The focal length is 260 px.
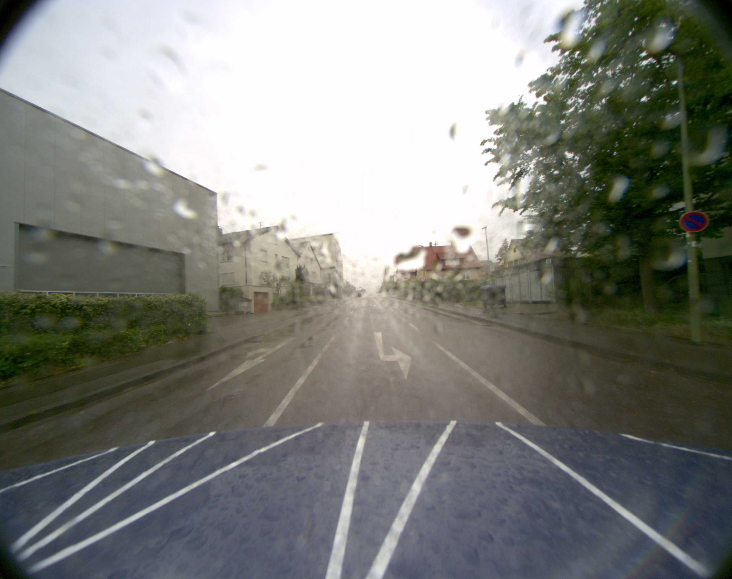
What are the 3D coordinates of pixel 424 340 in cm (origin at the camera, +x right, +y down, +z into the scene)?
(179, 152, 810)

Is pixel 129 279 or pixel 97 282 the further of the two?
pixel 129 279

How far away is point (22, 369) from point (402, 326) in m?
10.3

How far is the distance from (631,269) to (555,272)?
8.59 feet

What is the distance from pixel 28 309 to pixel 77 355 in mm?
1499

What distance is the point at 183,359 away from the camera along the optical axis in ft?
29.5

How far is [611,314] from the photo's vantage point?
361 inches

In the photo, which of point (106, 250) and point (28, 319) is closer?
point (28, 319)

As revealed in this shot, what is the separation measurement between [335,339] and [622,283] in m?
12.7

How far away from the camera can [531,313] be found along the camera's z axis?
1189 cm

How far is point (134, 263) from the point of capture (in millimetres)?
16734

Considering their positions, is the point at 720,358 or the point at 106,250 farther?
the point at 106,250

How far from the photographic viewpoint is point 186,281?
19586 mm

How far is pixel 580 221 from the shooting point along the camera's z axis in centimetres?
792

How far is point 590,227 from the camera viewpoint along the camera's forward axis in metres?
8.20

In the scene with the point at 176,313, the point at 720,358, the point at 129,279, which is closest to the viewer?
the point at 720,358

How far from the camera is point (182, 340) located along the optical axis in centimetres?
906

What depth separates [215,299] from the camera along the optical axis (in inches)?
865

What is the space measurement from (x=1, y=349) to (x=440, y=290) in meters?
26.2

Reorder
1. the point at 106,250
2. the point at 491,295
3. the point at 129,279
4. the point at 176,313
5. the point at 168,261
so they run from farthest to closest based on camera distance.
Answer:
the point at 168,261 → the point at 129,279 → the point at 106,250 → the point at 491,295 → the point at 176,313

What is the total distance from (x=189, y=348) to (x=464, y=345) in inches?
332

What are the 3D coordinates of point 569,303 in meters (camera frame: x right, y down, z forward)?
(8.99, 0.49, 11.45)

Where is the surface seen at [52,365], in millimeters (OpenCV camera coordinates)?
(-6360, 1470, 5200)
